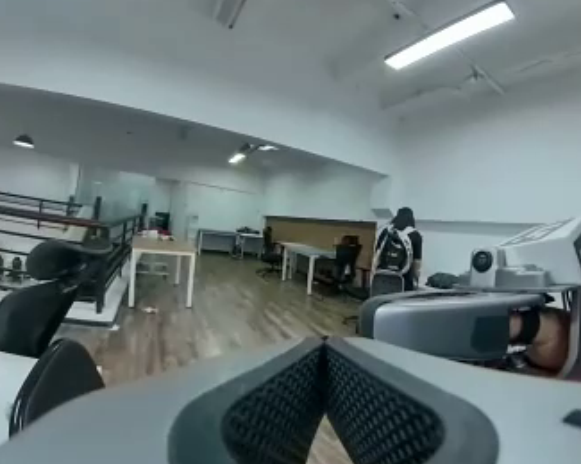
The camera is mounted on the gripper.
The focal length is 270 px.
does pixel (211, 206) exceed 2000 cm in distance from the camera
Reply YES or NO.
NO
